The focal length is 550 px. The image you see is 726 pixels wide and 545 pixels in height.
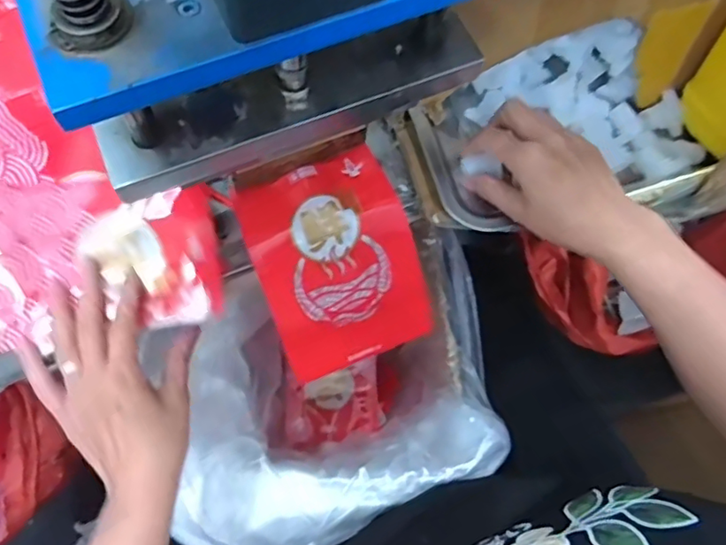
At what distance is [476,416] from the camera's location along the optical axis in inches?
20.35

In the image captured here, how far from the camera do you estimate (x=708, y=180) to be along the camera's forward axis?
44.3 cm

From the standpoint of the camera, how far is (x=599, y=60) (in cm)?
49.6

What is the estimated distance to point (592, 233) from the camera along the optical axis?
38.8cm

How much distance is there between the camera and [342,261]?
0.405 meters

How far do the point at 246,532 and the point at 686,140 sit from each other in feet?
1.618

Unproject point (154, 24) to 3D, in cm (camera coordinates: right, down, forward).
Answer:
(-9.0, -10.7, 23.1)

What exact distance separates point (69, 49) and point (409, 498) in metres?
0.407

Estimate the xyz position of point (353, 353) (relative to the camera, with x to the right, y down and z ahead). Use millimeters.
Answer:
(-8, 64, 435)

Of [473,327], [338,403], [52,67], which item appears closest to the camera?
[52,67]

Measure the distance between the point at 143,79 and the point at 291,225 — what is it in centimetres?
18.3

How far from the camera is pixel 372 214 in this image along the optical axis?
40.6 centimetres

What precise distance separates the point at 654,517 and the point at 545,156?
0.771 feet

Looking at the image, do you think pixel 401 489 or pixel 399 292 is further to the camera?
pixel 401 489

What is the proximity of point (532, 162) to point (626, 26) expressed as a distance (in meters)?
0.148

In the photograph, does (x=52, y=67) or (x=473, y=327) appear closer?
(x=52, y=67)

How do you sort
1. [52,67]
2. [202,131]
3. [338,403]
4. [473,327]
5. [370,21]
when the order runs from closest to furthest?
[52,67] < [370,21] < [202,131] < [473,327] < [338,403]

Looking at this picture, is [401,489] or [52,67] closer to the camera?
[52,67]

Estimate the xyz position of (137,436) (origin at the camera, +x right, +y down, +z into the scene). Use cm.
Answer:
(-14.7, 10.7, 35.0)

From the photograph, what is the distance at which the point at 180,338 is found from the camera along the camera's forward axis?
1.329 feet

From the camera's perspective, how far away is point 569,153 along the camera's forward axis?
1.326 feet

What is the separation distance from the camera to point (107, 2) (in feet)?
0.730

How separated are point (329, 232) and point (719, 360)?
269mm
